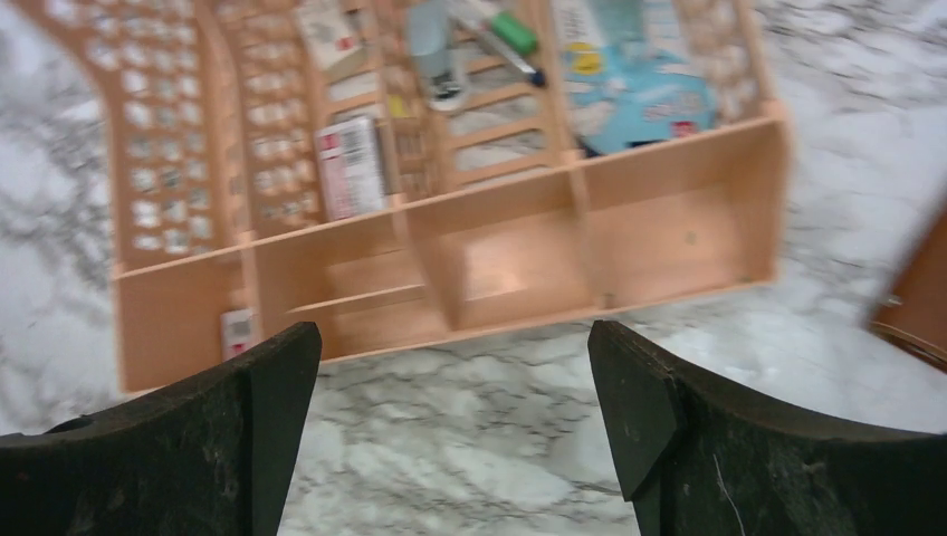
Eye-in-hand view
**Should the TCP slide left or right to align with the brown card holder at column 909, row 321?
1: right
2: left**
1: right

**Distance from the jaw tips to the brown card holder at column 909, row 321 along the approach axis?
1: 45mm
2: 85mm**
1: 45mm

